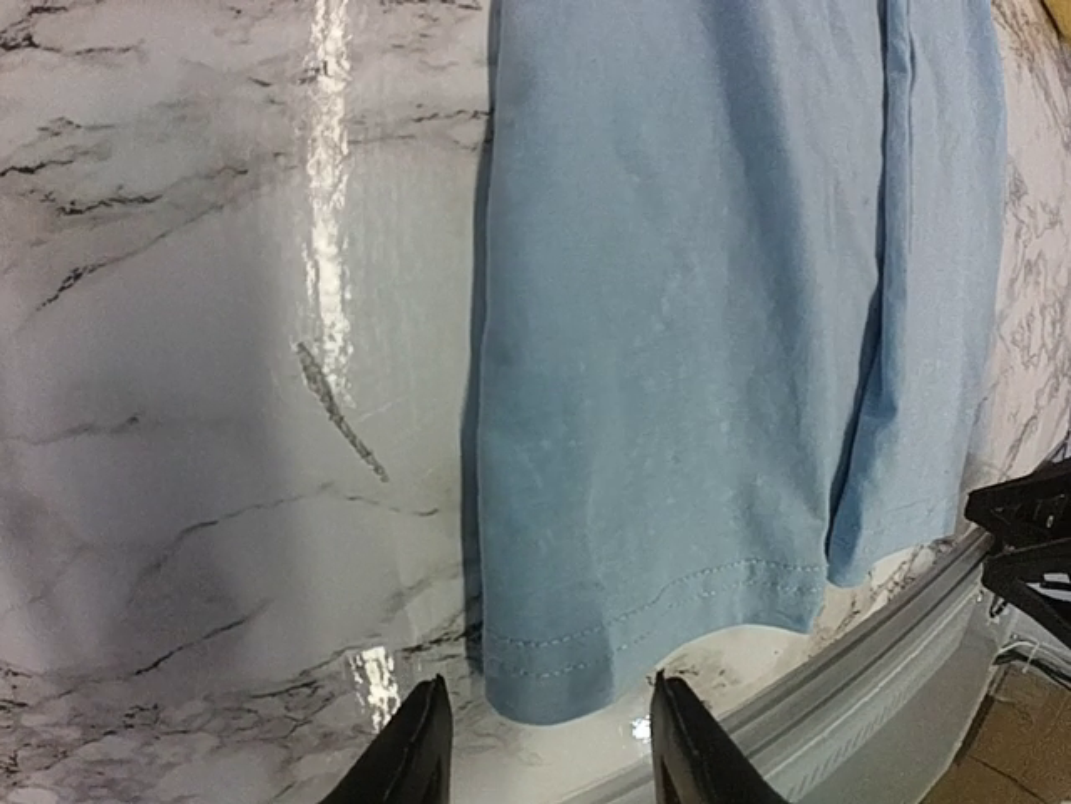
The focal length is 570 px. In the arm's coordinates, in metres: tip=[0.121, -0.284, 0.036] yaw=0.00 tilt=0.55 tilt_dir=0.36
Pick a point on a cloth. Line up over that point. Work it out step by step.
Cloth: pixel (690, 235)
Where the gripper would land: (517, 666)
Error right in the picture ≈ 0.051 m
Error up in the picture ≈ 0.083 m
Picture right, in the arm's axes = (cos(yaw), sin(yaw)) = (cos(0.00), sin(0.00)) = (1.000, 0.000)
Picture up, in the arm's axes = (-sin(yaw), cos(yaw)) = (0.000, 1.000)
Move = error right · picture right + error up · picture up = 0.051 · (1.000, 0.000) + 0.083 · (0.000, 1.000) = (0.051, 0.083) m
Goal = tip + move = (0.121, -0.284) + (0.051, 0.083) = (0.172, -0.201) m
Distance to move = √(0.051² + 0.083²) = 0.097 m
Lined up to begin with (within 0.02 m)? 0.097 ≥ 0.02, so no
